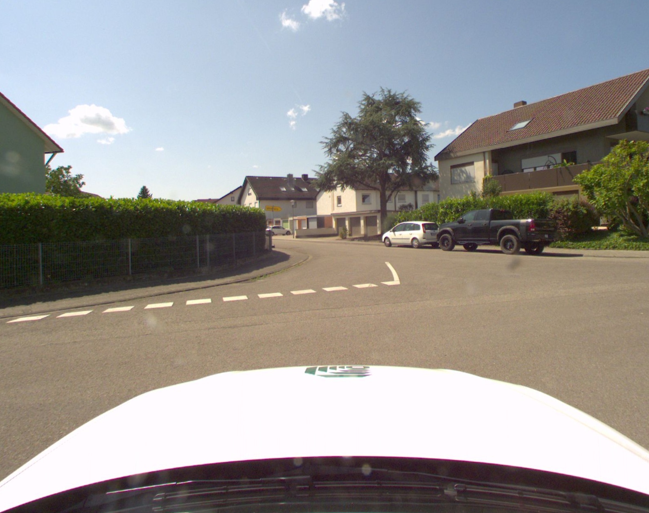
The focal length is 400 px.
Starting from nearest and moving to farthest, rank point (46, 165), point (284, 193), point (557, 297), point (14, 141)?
point (557, 297) < point (14, 141) < point (46, 165) < point (284, 193)

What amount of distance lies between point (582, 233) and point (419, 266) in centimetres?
1161

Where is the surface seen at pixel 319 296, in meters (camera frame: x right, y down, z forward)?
(-0.09, 0.78, 8.18)

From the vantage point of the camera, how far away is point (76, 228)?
1099 centimetres

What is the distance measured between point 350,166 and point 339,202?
1044 inches

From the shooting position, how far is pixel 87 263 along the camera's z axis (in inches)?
442

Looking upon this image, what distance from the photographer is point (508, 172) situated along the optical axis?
28754 mm

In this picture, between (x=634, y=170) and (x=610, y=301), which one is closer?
(x=610, y=301)

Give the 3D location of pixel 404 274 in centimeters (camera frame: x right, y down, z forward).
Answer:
(223, 45, 1100)

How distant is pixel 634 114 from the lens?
2143cm

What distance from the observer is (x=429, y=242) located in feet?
75.0

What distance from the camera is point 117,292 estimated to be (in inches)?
408

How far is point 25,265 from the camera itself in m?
10.1

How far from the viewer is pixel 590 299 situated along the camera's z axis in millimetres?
6733

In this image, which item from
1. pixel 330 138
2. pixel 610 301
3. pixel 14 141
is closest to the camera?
pixel 610 301

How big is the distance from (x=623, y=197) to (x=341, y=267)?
13004mm

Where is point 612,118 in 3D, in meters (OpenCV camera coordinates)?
(16.16, -7.57, 21.19)

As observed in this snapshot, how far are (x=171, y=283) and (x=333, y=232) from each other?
36412 millimetres

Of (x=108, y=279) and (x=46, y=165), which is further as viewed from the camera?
(x=46, y=165)

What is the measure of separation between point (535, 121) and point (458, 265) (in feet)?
67.3

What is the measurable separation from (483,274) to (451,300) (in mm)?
3628

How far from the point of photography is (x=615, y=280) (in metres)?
8.76

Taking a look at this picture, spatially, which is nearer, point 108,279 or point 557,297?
point 557,297
